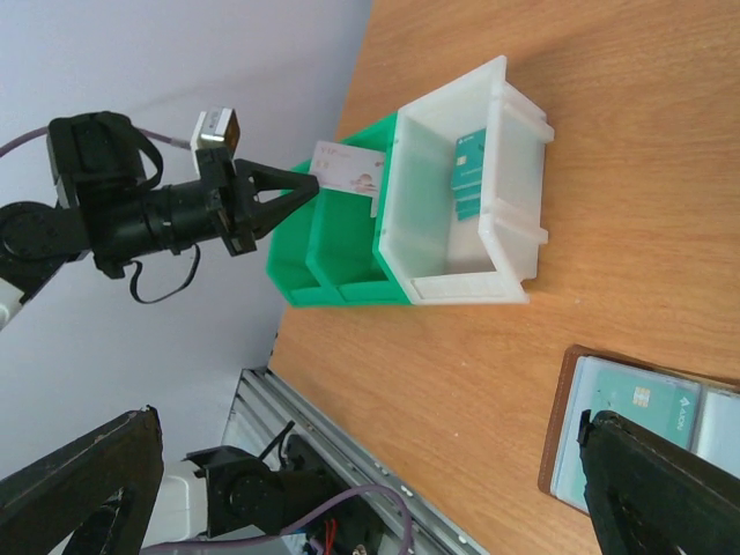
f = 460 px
### Please check if the fingers are aligned to the white card within 2 centimeters. True or false?
false

### the white bin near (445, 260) less than 17 centimeters from the end effector fingertips
True or false?
false

### How much more forward travel do the fingers need to be level with the white card, in cm?
38 centimeters

